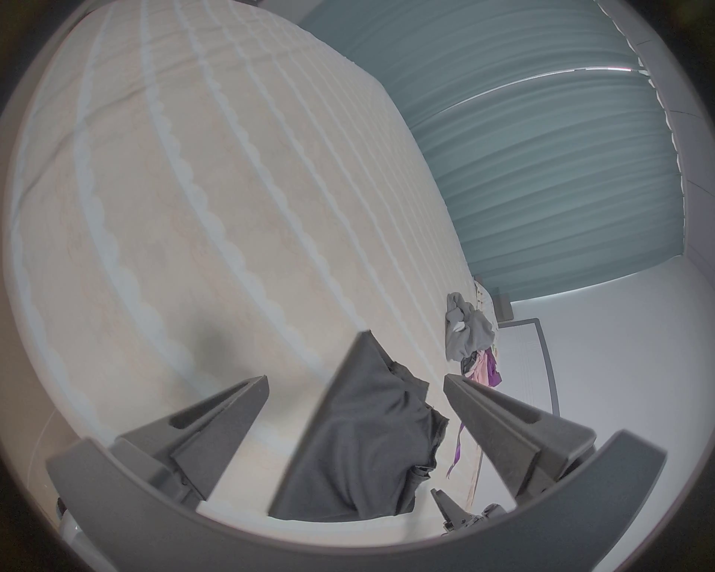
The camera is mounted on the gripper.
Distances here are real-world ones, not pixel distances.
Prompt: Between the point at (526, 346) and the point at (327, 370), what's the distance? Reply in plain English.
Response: It's about 156.9 centimeters.

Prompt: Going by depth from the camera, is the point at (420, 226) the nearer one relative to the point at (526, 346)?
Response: yes

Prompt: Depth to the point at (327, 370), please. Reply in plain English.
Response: Its depth is about 18.6 centimeters.

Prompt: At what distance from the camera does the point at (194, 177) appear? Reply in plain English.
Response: 11.6 centimeters, roughly.

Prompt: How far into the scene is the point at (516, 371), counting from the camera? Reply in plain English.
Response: Maybe 98.3 centimeters.

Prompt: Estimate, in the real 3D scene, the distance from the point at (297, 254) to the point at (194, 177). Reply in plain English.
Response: approx 11.9 centimeters

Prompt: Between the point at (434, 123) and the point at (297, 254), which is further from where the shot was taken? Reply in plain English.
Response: The point at (434, 123), it's more distant.

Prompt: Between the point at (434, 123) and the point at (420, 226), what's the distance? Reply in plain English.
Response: That's roughly 118.9 centimeters.

